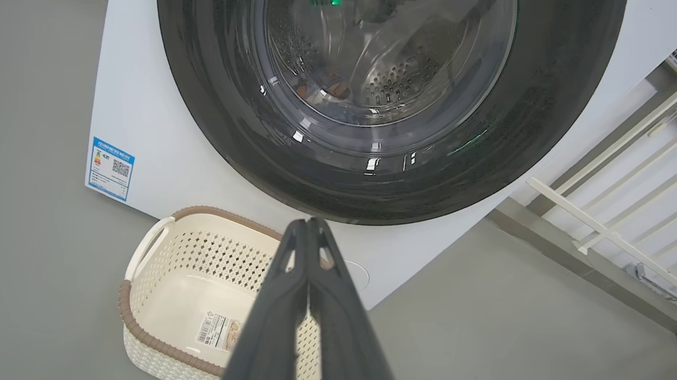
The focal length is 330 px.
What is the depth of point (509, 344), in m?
0.85
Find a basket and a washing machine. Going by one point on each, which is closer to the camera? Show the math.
Basket: pixel (204, 252), depth ≈ 54.1 cm
Washing machine: pixel (348, 81), depth ≈ 44.3 cm
Comparison: 44.3 < 54.1
Answer: washing machine
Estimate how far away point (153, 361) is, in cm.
33.8
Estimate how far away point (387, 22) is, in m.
0.40
